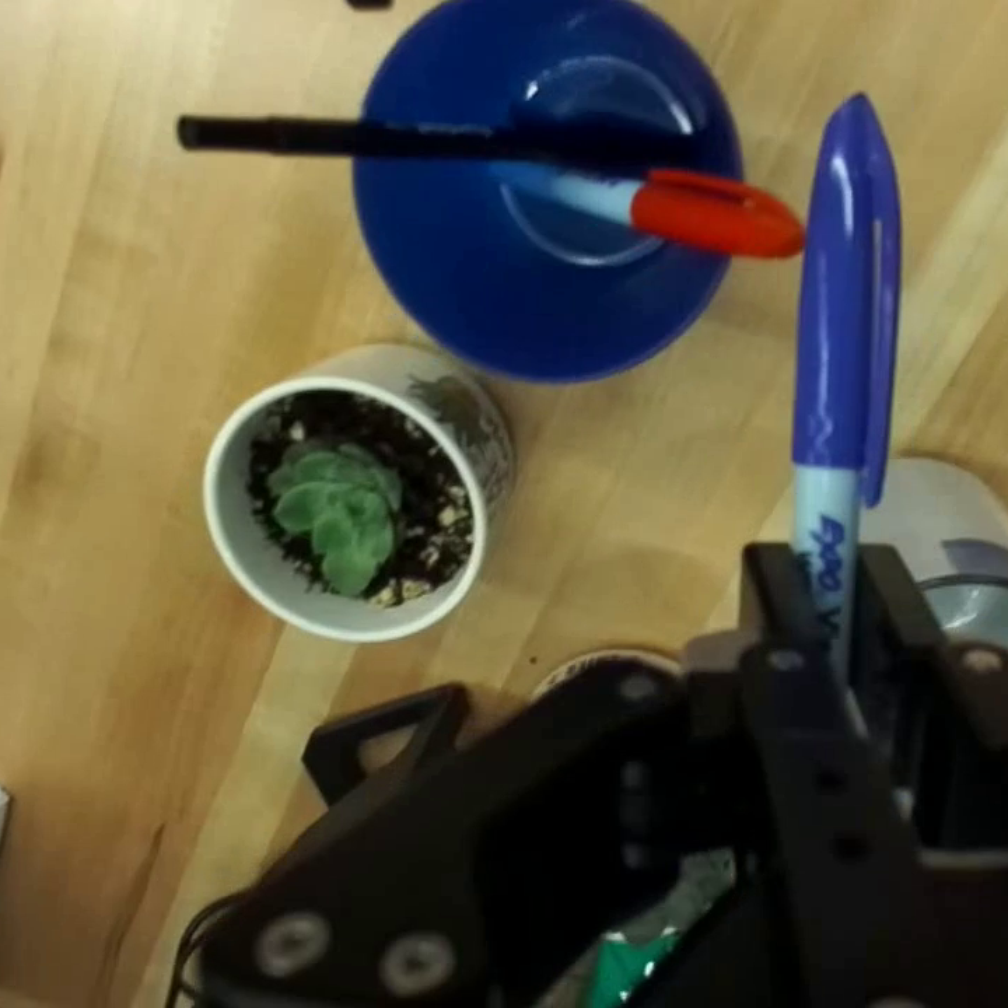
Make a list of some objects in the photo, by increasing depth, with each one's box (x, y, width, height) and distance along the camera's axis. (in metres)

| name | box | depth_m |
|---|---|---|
| red marker | [493, 161, 311, 97] | 0.197 |
| black pen | [176, 115, 518, 59] | 0.239 |
| blue bowl | [353, 0, 389, 382] | 0.245 |
| potted succulent | [204, 344, 310, 297] | 0.289 |

